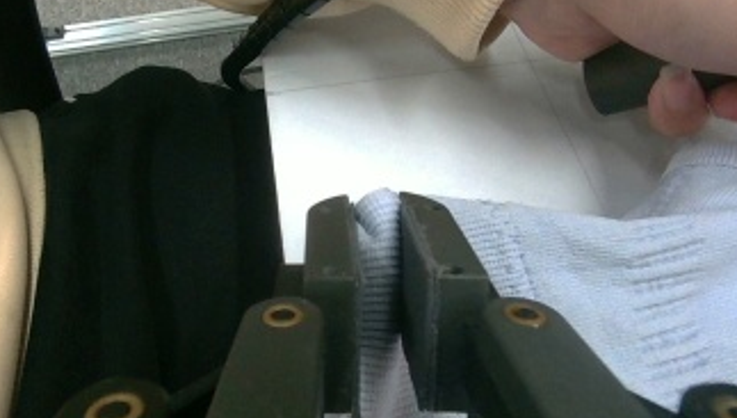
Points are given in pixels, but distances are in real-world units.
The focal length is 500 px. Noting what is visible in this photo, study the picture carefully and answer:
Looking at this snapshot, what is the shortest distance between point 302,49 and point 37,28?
25.5 cm

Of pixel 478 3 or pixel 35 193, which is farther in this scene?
pixel 35 193

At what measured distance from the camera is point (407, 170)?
179 millimetres

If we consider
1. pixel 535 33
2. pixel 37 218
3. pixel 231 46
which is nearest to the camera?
pixel 535 33

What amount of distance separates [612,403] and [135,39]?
1.259 m

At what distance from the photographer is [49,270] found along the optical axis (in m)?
0.206

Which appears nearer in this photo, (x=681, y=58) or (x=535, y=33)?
(x=681, y=58)

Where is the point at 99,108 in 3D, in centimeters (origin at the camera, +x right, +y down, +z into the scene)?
(-15.3, -5.7, 27.0)

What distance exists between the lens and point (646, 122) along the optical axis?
19.4cm

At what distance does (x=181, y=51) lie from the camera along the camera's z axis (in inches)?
43.43

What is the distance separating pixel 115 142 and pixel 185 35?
0.992m

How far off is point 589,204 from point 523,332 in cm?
12.3

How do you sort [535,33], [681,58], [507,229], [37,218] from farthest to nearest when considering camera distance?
[37,218]
[535,33]
[681,58]
[507,229]

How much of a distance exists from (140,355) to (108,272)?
0.040 metres

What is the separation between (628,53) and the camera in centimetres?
17.0

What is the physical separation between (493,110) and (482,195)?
0.038 meters

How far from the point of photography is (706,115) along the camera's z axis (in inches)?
6.57

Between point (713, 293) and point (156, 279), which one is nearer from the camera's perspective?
point (713, 293)

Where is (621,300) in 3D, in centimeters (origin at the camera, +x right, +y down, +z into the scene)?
(6.3, 2.3, 13.0)

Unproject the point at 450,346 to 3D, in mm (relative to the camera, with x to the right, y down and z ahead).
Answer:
(12, 21, 77)

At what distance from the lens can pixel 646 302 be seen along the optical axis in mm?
132

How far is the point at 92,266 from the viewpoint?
0.217 m

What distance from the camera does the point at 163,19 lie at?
112.2cm
